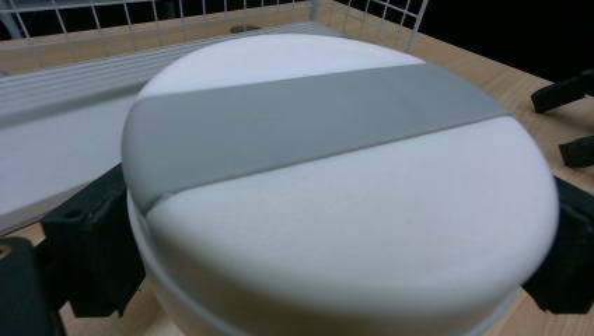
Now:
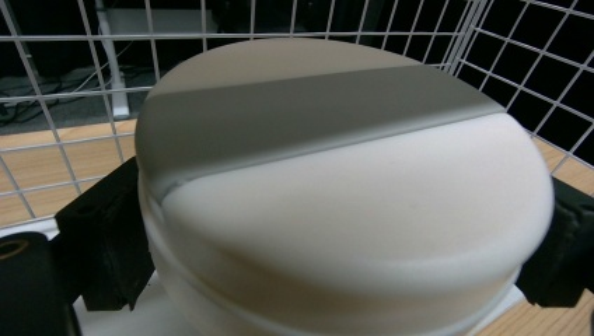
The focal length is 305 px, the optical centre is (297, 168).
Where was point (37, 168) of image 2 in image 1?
[24, 57]
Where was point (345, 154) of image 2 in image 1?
moved
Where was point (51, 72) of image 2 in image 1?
out of view
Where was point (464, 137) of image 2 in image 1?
moved
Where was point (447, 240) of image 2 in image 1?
moved
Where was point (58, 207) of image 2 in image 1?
[56, 70]
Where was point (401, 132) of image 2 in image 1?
moved
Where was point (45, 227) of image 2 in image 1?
[57, 72]
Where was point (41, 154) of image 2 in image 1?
[22, 50]
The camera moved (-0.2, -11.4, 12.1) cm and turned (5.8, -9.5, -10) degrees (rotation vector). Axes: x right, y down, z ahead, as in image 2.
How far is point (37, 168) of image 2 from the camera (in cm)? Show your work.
Match in image 1: (24, 57)
Lens distortion: small
Without the rotation = (24, 57) rotated by (-5.8, 9.5, 10) degrees = (128, 66)
Shift in y = 66 − 168 = -102 px
Pixels from centre = 66 − 168 = -102 px
Depth = (focal length × move down − pixels from centre × move ahead) ÷ shift = (305 × (-11.4) − (-102) × 12.1) ÷ (-102) = (-3477 − (-1234.2)) ÷ (-102) = -2242.8 ÷ (-102) = 22.0 cm
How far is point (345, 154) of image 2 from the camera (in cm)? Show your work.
Match in image 1: it moved, so can't triangulate
Depth ≈ 6.4 cm
